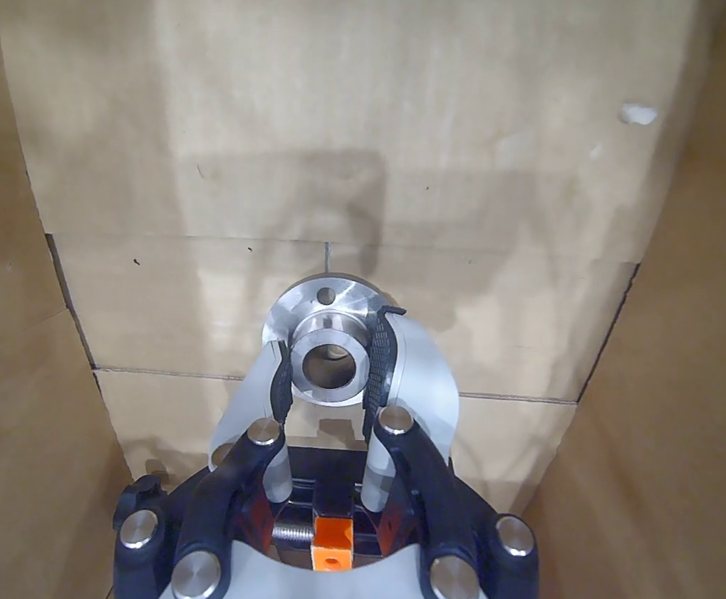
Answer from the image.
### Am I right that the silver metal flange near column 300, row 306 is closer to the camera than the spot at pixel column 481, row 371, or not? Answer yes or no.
yes

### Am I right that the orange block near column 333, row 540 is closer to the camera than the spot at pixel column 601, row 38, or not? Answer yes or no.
no

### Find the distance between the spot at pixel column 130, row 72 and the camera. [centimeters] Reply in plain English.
The z-distance from the camera to the spot at pixel column 130, row 72 is 10.3 cm.

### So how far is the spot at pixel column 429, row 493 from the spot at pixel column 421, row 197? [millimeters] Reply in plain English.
The real-world distance between the spot at pixel column 429, row 493 and the spot at pixel column 421, row 197 is approximately 88 mm.

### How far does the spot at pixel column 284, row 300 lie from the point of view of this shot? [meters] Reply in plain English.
In this image, the depth of the spot at pixel column 284, row 300 is roughly 0.124 m.

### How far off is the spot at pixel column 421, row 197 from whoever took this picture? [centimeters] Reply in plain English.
Seen from the camera, the spot at pixel column 421, row 197 lies at a depth of 11.9 cm.

